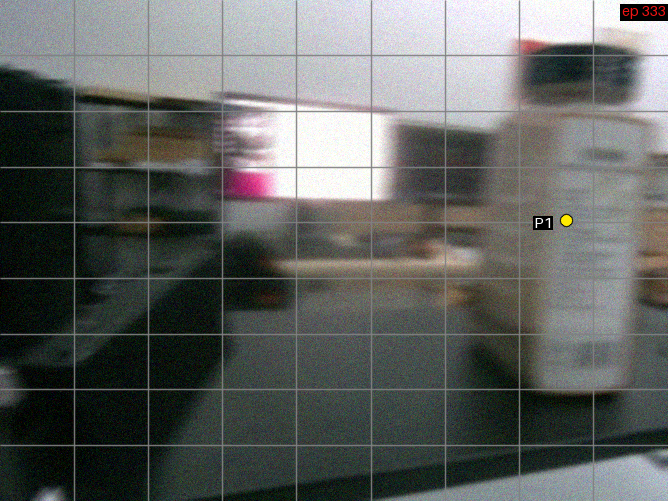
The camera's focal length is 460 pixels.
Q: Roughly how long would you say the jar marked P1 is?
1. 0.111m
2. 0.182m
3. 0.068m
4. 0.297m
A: 2.
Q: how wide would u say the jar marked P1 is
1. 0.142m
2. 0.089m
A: 2.
